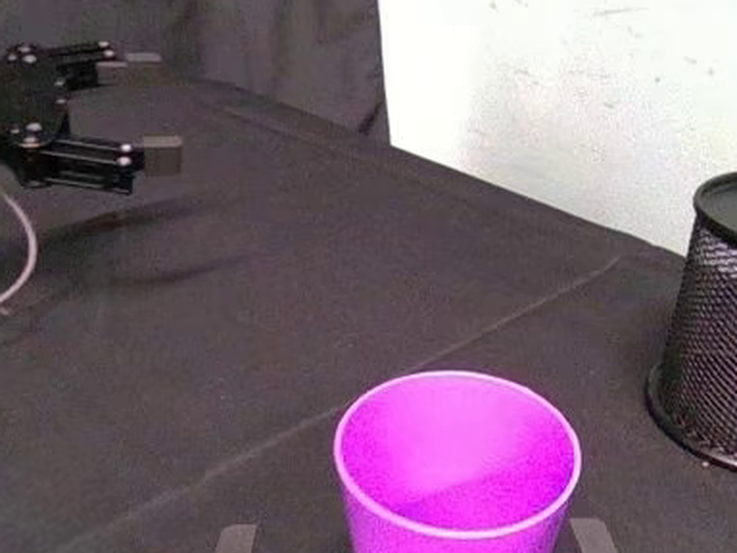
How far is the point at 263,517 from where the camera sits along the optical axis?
0.282 m

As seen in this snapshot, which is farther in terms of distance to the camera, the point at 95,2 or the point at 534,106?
the point at 534,106

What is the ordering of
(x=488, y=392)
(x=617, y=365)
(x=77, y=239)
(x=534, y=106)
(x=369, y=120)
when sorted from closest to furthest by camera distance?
(x=488, y=392)
(x=617, y=365)
(x=77, y=239)
(x=534, y=106)
(x=369, y=120)

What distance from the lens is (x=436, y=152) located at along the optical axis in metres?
1.064

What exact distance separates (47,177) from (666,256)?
358mm

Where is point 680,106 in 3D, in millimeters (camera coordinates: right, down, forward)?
(303, -165, 743)

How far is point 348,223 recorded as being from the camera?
1.715 ft

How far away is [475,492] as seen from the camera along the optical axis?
0.775 ft

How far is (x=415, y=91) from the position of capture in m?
1.059

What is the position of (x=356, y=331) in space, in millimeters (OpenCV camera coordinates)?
(-7, 29, 400)

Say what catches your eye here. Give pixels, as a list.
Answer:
- cup (455, 528)

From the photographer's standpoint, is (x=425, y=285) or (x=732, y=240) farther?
(x=425, y=285)

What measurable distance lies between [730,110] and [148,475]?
0.627 m

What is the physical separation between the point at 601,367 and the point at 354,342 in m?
0.123

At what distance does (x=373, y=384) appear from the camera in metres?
0.357

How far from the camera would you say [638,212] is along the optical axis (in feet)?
2.686

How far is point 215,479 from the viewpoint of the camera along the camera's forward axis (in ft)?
0.985

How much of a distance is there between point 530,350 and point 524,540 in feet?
0.709
